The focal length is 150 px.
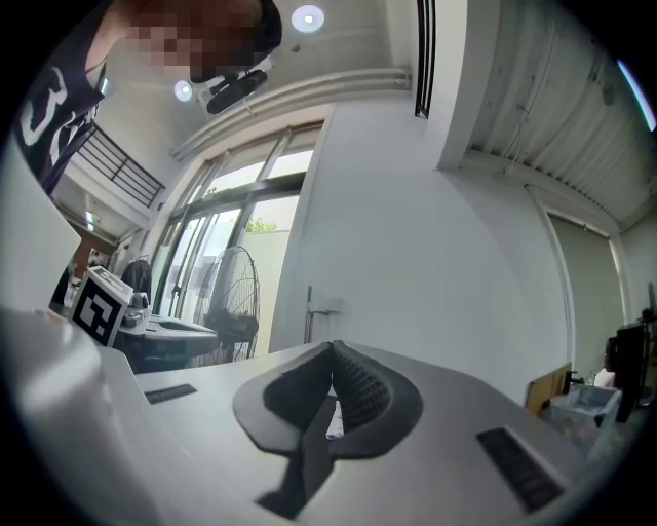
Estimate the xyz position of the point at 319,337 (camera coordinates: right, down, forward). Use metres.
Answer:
(-0.072, 0.429, 0.845)

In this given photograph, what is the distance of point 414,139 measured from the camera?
1339mm

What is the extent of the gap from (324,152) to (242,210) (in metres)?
1.291

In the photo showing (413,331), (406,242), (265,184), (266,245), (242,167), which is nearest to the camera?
(413,331)

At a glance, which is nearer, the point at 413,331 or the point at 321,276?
the point at 413,331

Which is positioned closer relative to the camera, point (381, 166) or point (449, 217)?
point (449, 217)

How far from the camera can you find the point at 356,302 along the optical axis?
0.879 meters

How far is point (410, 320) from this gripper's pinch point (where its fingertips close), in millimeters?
848

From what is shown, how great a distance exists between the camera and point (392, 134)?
1.431m

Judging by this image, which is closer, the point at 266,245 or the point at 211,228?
the point at 266,245

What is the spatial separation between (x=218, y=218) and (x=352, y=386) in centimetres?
274.5

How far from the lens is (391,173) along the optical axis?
3.910 ft

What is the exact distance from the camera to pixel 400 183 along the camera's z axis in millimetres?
1133

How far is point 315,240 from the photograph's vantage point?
3.560ft

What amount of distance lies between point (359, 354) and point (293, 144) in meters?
3.352

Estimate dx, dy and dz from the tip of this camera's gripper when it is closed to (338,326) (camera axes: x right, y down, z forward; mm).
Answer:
(42, 307, 744)

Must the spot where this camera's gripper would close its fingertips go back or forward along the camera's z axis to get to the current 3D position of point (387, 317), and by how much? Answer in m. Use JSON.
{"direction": "forward", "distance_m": 0.706}

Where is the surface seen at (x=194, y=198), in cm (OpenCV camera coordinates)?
(-285.6, -133.5, 246.0)

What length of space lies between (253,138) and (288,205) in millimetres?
2831

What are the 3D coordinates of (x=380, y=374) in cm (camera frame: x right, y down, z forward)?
(2.3, 5.3, 6.3)

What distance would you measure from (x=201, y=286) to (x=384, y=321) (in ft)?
6.680

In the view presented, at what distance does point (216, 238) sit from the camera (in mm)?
1858

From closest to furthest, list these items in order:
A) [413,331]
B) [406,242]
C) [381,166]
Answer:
[413,331]
[406,242]
[381,166]

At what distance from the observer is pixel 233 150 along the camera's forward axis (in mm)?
3032

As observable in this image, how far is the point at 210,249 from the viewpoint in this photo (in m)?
1.803

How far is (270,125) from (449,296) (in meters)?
4.219

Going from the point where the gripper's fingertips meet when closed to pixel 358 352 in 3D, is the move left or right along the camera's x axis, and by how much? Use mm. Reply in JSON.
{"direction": "right", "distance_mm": 23}
